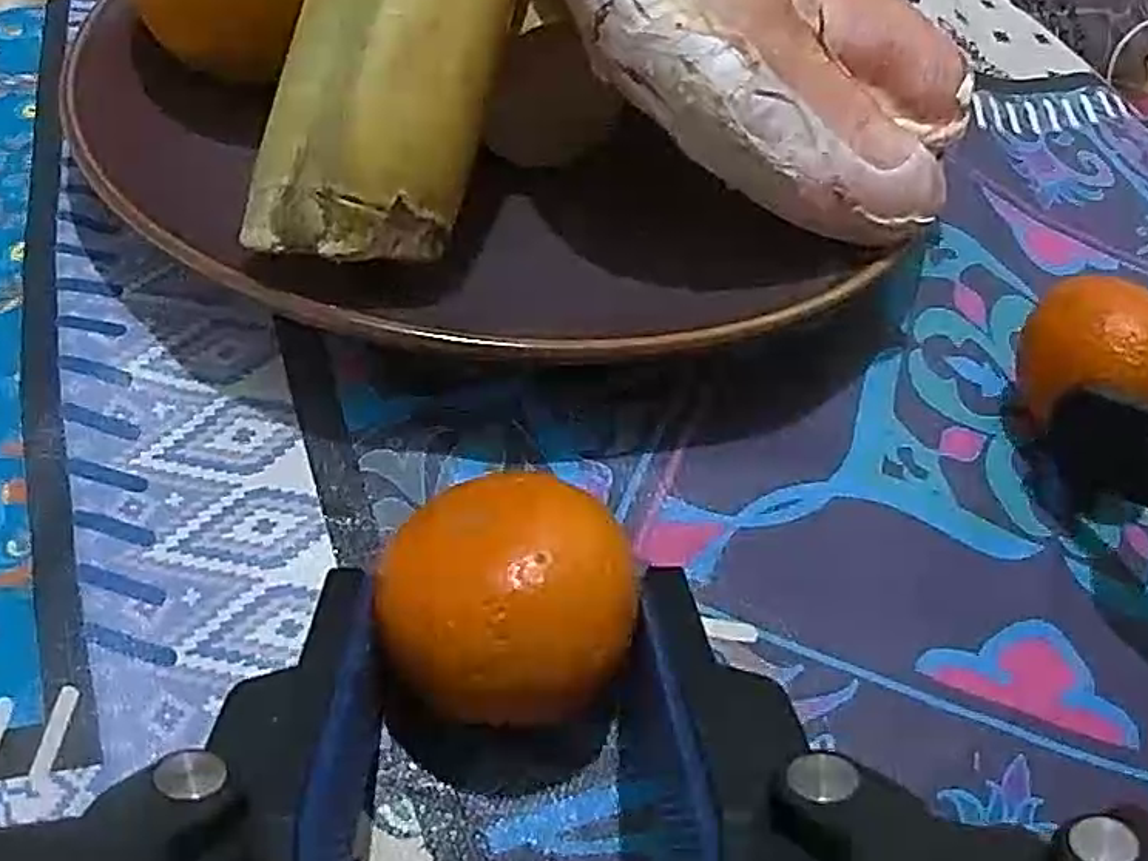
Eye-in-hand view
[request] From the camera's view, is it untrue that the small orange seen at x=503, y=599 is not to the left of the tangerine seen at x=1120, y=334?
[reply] yes
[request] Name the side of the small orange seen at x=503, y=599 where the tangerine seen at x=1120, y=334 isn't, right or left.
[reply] left
